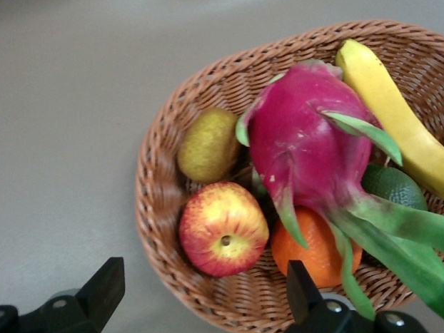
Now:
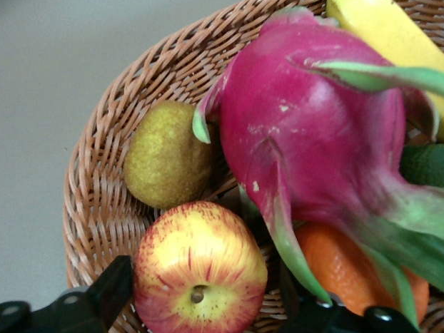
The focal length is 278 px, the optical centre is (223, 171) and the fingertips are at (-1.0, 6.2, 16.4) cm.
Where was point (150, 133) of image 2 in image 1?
[205, 131]
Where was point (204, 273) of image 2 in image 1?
[234, 228]
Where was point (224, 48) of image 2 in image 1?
[259, 73]
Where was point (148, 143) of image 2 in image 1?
[202, 138]
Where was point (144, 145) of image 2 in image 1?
[199, 138]
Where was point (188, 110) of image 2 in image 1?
[231, 118]
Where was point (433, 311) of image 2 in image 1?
[361, 268]
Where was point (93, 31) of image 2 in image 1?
[149, 26]
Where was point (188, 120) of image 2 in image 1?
[231, 125]
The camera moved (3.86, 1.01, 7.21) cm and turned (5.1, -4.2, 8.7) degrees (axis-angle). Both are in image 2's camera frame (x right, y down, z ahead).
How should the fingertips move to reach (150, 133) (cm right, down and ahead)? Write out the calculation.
Same point in image 1: (205, 131)
Lens distortion: small
With the camera's turn undone = (205, 131) rotated by (-5.1, 4.2, -8.7) degrees = (221, 158)
Parallax in x = 221 - 150 = 71 px
Pixels from centre = 221 - 223 = -2 px
Depth = (focal length * move right - pixels from centre * move ahead) / parallax = (278 * 3.86 - (-2) * 7.21) / 71 = (1073.08 - (-14.42)) / 71 = 1087.5 / 71 = 15.3 cm
Right of the camera = (x - centre x) * depth / focal length = (150 - 223) * 15.3 / 278 = -4.0 cm
Down from the camera = (y - centre y) * depth / focal length = (133 - 171) * 15.3 / 278 = -2.1 cm
Offset = (right, down, depth) - fingertips = (-4.0, -2.1, 15.3) - (-1.0, 6.2, 16.4) = (-3.0, -8.3, -1.1) cm
Would closing now pinch that exact spot? no
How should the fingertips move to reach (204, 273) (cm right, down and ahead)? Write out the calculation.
Same point in image 1: (234, 228)
Lens distortion: small
With the camera's turn undone = (234, 228) rotated by (-5.1, 4.2, -8.7) degrees = (266, 251)
Parallax in x = 266 - 204 = 62 px
Pixels from centre = 266 - 223 = 43 px
Depth = (focal length * move right - pixels from centre * move ahead) / parallax = (278 * 3.86 - 43 * 7.21) / 62 = (1073.08 - 310.03) / 62 = 763.05 / 62 = 12.3 cm
Right of the camera = (x - centre x) * depth / focal length = (204 - 223) * 12.3 / 278 = -0.8 cm
Down from the camera = (y - centre y) * depth / focal length = (273 - 171) * 12.3 / 278 = 4.5 cm
Offset = (right, down, depth) - fingertips = (-0.8, 4.5, 12.3) - (-1.0, 6.2, 16.4) = (0.2, -1.7, -4.1) cm
Would closing now pinch that exact spot? no
